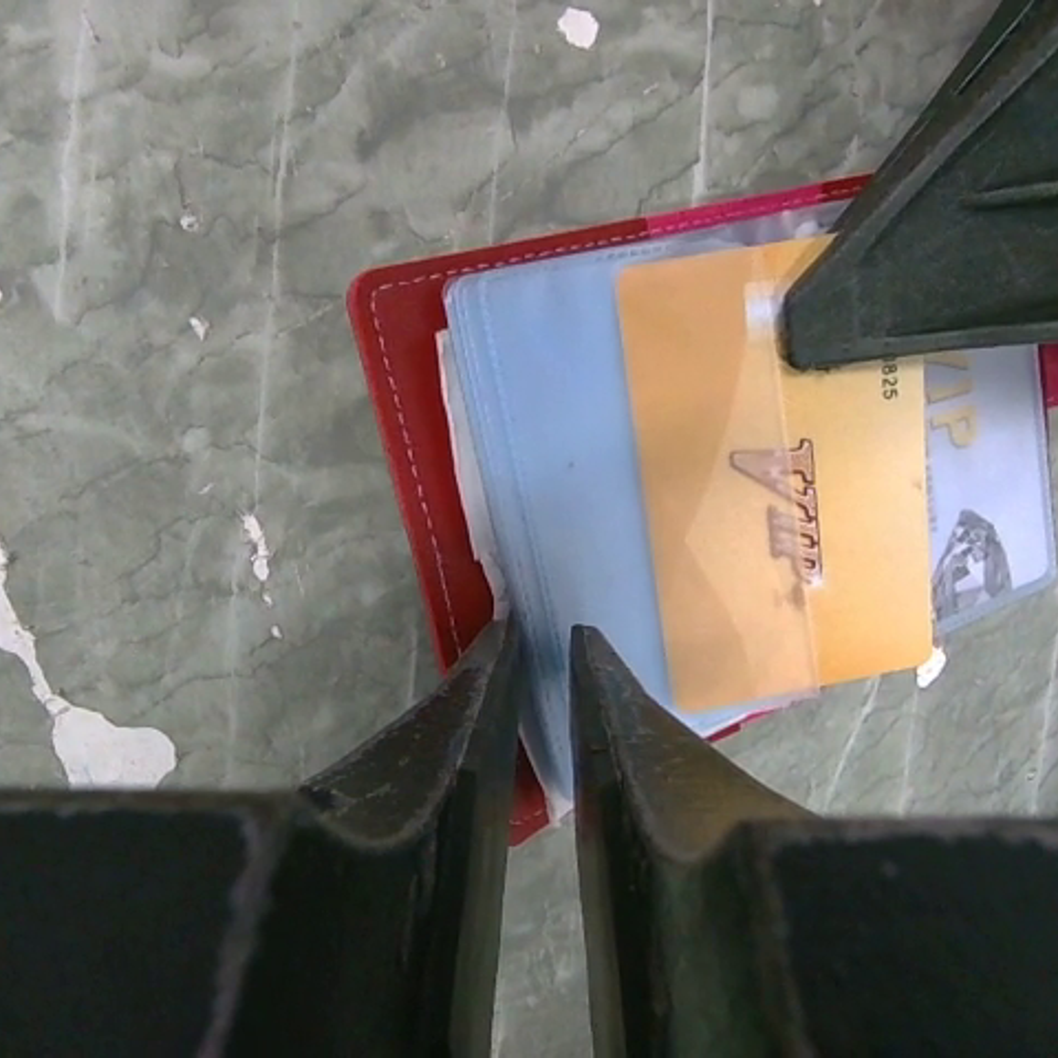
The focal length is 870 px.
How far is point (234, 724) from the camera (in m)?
0.140
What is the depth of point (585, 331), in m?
0.146
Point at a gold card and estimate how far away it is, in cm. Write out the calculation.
Position in the image: (781, 474)
Edges: (756, 248), (819, 685)
Size in pixels = sqrt((819 - 756)^2 + (685 - 248)^2) = 442 px
Real size: about 8.3 cm
Distance = focal length * real size / size in pixels = 870 * 8.3 / 442 = 16.3 cm
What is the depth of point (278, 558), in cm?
14.0
